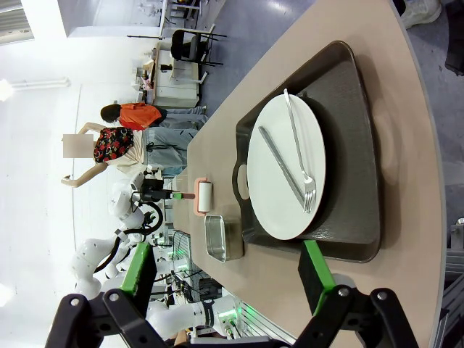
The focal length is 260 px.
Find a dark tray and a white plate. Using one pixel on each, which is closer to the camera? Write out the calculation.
Dark tray: pixel (351, 109), depth ≈ 32.2 cm
White plate: pixel (279, 182), depth ≈ 48.5 cm
Depths: 32.2 < 48.5
Answer: dark tray
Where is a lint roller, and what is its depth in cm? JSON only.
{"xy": [204, 198], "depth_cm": 89.8}
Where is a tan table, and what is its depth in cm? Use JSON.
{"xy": [413, 254], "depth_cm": 23.5}
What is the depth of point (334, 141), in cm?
36.0
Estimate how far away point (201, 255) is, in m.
1.09
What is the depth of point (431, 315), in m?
0.20
